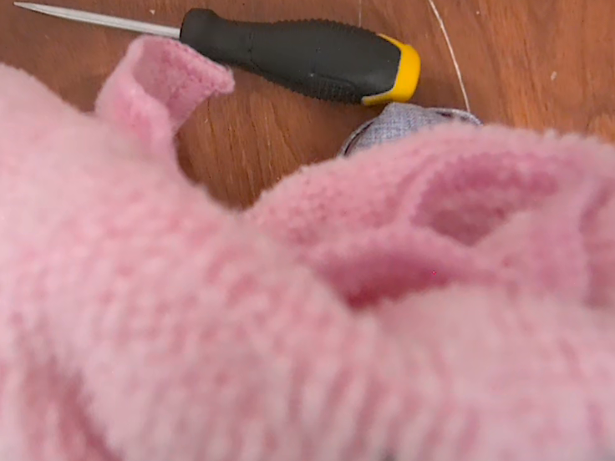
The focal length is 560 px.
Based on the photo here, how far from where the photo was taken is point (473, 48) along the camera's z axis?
216 mm

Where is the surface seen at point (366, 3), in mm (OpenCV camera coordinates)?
(21, -81, 214)

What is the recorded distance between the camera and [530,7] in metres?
0.21

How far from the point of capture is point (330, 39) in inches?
7.73

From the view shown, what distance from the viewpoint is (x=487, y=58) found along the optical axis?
0.22 m

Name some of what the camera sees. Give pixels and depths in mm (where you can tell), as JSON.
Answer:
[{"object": "screwdriver", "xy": [302, 54], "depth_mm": 198}, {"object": "pink cloth", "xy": [314, 348]}]

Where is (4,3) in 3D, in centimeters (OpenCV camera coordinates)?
(-13.0, -9.0, 22.0)

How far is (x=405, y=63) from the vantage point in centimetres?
19.5

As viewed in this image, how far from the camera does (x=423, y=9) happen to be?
21.4 centimetres

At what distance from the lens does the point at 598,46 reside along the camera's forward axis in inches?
8.45

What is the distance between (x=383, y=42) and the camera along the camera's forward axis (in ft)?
0.64

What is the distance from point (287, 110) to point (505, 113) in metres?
0.08
